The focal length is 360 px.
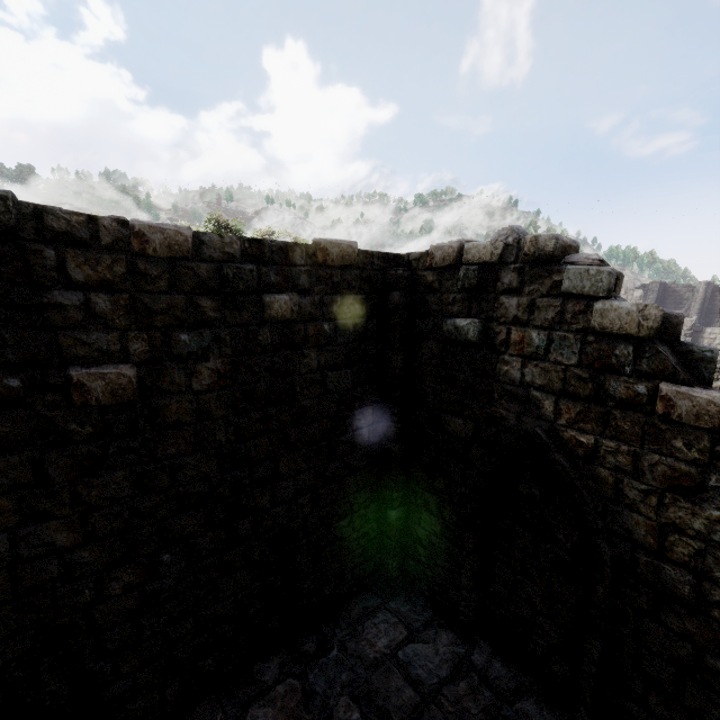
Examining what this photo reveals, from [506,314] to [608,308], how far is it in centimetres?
130

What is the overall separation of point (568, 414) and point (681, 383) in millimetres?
1247

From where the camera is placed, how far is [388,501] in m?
7.30

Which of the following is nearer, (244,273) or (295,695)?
(244,273)

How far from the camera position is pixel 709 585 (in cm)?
395

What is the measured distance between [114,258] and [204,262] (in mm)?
925

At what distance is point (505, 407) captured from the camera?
217 inches

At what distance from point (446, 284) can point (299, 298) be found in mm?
2506

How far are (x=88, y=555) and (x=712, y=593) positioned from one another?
7.01 metres

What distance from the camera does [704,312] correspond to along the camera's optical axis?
40.6 meters

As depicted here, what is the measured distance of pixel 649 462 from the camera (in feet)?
13.9

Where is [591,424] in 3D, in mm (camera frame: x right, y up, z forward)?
(3005, -841, 4680)

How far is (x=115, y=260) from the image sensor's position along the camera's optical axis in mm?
3826

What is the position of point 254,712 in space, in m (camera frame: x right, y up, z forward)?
(-1.57, -5.26, 5.37)

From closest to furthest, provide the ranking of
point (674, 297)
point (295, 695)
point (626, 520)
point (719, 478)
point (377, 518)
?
1. point (719, 478)
2. point (626, 520)
3. point (295, 695)
4. point (377, 518)
5. point (674, 297)

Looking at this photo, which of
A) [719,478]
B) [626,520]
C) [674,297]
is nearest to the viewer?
[719,478]

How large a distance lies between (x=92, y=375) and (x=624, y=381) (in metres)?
6.06

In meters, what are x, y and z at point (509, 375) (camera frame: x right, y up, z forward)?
(2.25, -0.23, 5.43)

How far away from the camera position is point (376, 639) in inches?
255

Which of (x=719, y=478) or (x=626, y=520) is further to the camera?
(x=626, y=520)

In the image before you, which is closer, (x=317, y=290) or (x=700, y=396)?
(x=700, y=396)

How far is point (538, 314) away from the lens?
505cm

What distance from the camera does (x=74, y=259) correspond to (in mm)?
3611
